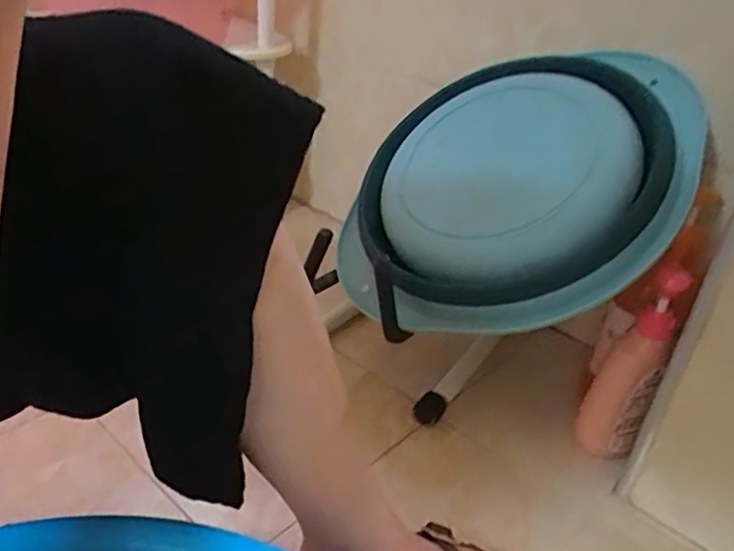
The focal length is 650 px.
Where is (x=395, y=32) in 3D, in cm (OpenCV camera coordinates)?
(4.2, -37.1, 99.7)

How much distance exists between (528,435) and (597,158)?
33.7 centimetres

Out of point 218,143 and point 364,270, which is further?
point 364,270

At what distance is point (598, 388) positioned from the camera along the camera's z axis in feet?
2.432

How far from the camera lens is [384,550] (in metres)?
0.488

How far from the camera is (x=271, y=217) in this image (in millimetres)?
362

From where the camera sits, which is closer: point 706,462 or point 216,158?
point 216,158

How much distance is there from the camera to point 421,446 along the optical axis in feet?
2.494

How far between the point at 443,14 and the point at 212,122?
663 millimetres

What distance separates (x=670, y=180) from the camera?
632 mm

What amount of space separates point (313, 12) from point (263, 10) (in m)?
0.142

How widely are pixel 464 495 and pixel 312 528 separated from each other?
0.866 ft

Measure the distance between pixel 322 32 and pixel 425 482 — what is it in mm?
726

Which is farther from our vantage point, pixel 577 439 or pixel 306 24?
pixel 306 24

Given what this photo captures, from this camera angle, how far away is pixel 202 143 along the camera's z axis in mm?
379

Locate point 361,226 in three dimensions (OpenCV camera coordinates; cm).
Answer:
(-0.7, -5.8, 77.7)

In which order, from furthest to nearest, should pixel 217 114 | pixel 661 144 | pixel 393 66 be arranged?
pixel 393 66 → pixel 661 144 → pixel 217 114

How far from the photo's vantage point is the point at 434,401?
0.780 meters

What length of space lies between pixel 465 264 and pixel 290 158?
39.1 cm

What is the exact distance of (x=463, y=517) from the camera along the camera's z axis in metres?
0.680

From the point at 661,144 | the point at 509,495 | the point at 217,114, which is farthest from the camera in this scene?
the point at 509,495

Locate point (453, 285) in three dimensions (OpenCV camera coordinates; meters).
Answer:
(0.090, 0.011, 0.691)

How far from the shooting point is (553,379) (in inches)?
35.60
